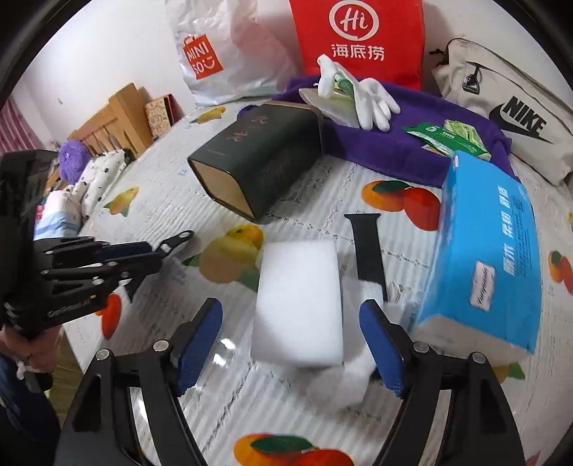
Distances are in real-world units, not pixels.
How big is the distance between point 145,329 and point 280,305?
0.455 ft

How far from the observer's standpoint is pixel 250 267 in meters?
0.18

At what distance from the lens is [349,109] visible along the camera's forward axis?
243 mm

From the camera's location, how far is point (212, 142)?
182 millimetres

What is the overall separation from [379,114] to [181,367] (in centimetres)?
31.7

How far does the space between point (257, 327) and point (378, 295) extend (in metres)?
0.09

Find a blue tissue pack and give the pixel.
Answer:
(491, 258)

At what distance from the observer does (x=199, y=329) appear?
3.17 inches

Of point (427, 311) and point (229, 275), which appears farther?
point (229, 275)

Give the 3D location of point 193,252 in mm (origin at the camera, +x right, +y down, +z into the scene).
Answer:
(-92, 8, 195)

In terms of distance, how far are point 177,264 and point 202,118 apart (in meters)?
0.34

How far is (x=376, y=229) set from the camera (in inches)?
7.02

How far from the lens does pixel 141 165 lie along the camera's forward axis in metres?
0.33

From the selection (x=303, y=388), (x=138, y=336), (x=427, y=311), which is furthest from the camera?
(x=138, y=336)

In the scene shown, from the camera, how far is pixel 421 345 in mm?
67

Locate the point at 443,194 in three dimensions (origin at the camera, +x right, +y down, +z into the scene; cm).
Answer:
(14.4, -4.7, 16.7)

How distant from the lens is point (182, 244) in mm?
203

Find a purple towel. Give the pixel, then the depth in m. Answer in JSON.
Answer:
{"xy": [394, 143], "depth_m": 0.182}

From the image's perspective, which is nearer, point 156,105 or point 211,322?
point 211,322

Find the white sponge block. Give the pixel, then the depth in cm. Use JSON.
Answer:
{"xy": [299, 301], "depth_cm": 12.3}
